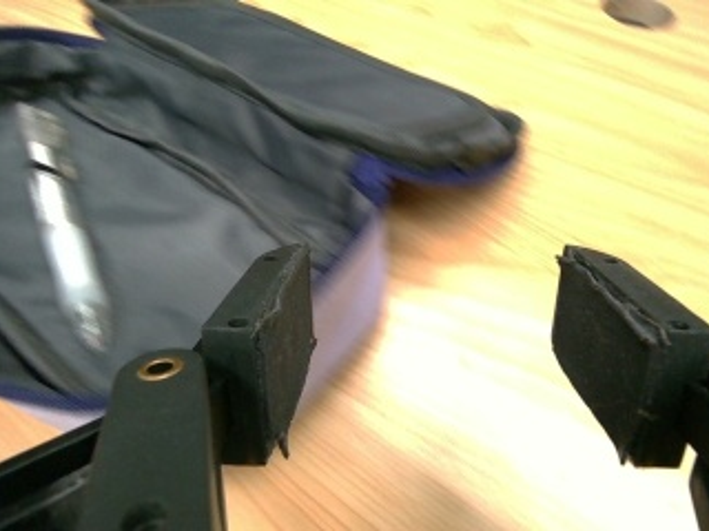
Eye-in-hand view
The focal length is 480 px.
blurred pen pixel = column 65, row 237
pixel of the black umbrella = Black umbrella not visible.
